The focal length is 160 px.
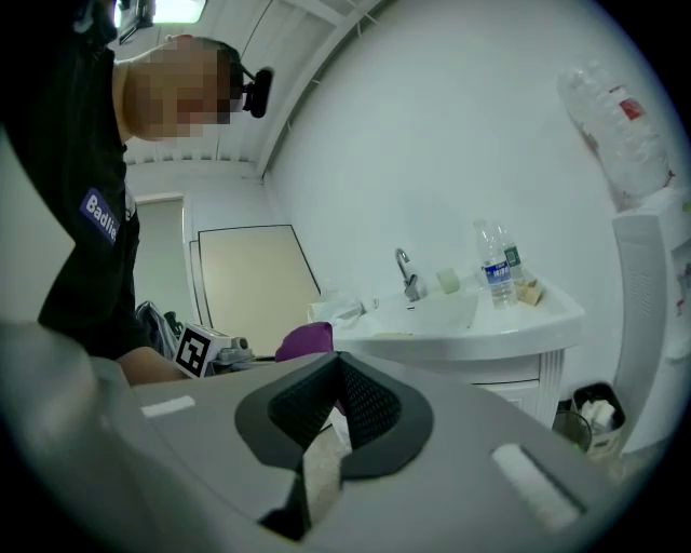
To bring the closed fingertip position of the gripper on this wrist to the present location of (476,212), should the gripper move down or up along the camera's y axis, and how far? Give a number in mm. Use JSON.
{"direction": "up", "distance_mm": 306}

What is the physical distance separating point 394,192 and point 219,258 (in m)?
1.339

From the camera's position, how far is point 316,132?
3.704 ft

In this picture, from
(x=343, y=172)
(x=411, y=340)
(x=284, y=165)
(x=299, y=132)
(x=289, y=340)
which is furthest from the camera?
(x=284, y=165)

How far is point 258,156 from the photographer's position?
1.728m

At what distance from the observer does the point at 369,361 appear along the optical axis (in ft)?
0.302

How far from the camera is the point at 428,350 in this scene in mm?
277

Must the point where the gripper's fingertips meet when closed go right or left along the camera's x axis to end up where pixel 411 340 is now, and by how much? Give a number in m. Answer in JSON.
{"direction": "right", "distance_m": 0.146}

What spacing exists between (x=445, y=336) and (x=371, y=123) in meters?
1.159

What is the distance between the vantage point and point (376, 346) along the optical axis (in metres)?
0.380

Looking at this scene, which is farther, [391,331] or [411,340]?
[391,331]

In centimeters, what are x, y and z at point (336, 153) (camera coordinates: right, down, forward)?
(-5.5, -87.6, 103.1)

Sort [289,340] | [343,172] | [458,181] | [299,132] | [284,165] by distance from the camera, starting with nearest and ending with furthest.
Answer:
1. [289,340]
2. [458,181]
3. [343,172]
4. [299,132]
5. [284,165]

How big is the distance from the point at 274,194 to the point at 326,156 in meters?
1.012

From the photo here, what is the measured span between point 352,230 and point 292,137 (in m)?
1.376

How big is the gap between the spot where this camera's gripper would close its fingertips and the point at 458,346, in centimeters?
25.1

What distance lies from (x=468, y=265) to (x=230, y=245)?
64.10 inches

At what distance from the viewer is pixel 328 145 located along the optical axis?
3.490ft

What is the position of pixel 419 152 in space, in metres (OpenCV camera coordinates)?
(0.372, -0.594, 0.649)

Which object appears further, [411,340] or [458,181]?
[458,181]

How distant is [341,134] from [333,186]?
39.1 cm

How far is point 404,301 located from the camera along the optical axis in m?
0.797

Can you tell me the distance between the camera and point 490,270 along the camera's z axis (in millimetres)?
310

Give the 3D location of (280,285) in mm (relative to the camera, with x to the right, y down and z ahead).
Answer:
(-534, 101, 1309)

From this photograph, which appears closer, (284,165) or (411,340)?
(411,340)

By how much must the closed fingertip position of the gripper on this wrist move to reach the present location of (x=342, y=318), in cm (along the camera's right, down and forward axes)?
(0.1, 18.3, 73.7)

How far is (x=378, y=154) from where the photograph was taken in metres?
0.809
